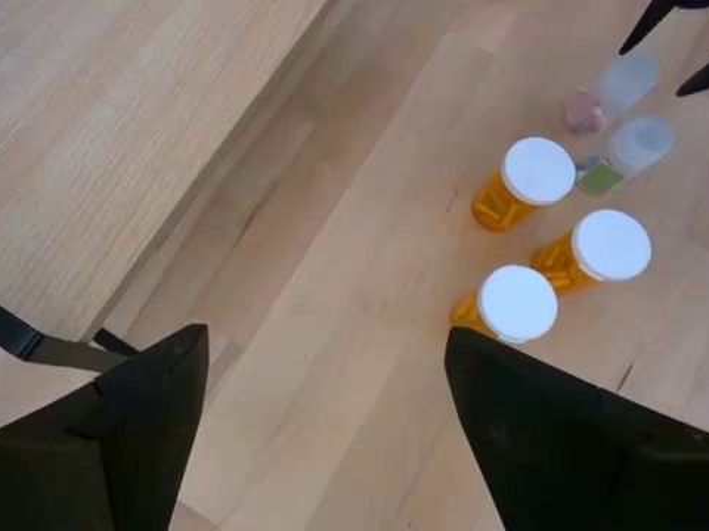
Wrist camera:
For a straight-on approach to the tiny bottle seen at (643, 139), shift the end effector 224 mm to the right and 31 mm up.
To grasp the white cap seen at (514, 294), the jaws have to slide right.
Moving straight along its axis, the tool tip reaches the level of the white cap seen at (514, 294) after 156 mm.
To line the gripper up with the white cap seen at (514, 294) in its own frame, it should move 121 mm to the right and 50 mm down.
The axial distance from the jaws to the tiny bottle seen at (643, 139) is 226 mm.
